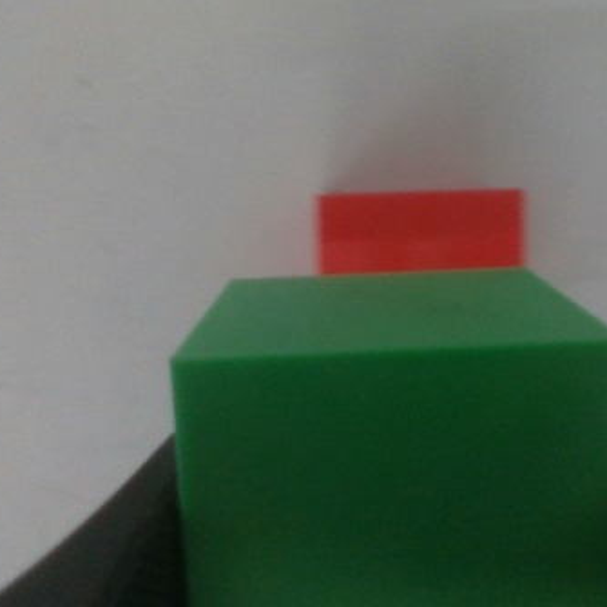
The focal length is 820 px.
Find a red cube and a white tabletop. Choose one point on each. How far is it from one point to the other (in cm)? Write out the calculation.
Red cube: pixel (423, 232), depth ≈ 23.9 cm
White tabletop: pixel (19, 171), depth ≈ 23.9 cm
Difference across the image ≈ 11.9 cm
Depth difference = 23.9 - 23.9 = 0.0 cm
Distance = √(difference across the image² + depth difference²) = √(11.9² + 0.0²) = 11.9 cm
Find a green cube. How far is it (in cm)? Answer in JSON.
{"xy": [401, 435], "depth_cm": 10.3}
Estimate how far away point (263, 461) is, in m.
0.101
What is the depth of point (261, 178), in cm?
24.2
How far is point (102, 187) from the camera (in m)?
0.240
